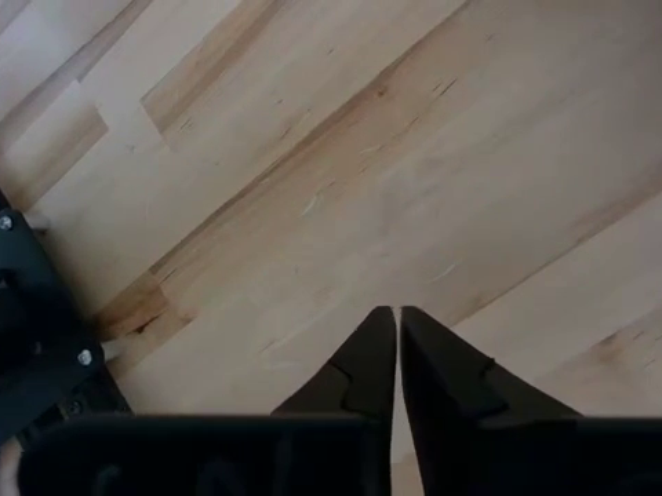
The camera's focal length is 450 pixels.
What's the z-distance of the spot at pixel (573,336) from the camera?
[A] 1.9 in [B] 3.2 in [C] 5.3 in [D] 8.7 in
D
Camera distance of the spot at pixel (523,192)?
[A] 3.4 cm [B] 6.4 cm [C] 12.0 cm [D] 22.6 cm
D
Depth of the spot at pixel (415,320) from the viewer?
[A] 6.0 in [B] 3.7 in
B
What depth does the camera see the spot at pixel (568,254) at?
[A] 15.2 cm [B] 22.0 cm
B
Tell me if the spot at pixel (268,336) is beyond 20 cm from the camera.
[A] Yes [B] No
A
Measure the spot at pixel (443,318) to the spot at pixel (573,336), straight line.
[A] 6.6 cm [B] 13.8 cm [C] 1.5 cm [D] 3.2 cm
A
